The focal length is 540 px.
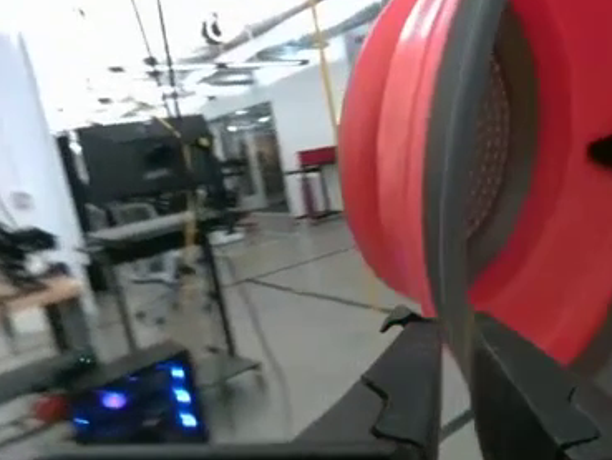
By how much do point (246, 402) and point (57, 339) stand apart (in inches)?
37.32

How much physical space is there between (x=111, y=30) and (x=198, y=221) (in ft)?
6.929

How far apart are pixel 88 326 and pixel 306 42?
342.6cm

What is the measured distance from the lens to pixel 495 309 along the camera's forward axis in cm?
23.1

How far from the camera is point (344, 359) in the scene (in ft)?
10.602

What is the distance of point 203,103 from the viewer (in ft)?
16.272

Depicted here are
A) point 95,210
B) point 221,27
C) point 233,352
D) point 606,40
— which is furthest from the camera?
point 221,27

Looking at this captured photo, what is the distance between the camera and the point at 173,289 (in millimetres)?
3931

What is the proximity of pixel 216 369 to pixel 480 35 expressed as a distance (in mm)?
3228

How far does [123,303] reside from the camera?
2.990 meters

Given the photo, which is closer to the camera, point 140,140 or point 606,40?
point 606,40

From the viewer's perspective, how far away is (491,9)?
0.395 feet

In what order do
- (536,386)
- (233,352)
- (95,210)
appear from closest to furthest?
(536,386) < (95,210) < (233,352)

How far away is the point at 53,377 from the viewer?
94.68 inches

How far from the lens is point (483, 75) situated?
0.401 feet

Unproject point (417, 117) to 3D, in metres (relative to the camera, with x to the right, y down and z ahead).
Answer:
(0.029, -0.029, 0.137)

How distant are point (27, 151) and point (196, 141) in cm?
131.4

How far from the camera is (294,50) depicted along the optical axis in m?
5.047

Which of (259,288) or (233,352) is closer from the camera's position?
(233,352)

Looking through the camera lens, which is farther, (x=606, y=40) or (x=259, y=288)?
(x=259, y=288)

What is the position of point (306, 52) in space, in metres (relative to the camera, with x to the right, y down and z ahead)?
(0.018, -1.649, 5.079)

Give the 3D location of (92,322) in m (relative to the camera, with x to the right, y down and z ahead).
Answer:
(-0.952, 0.423, 2.624)

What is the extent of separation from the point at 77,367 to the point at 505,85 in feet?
8.327
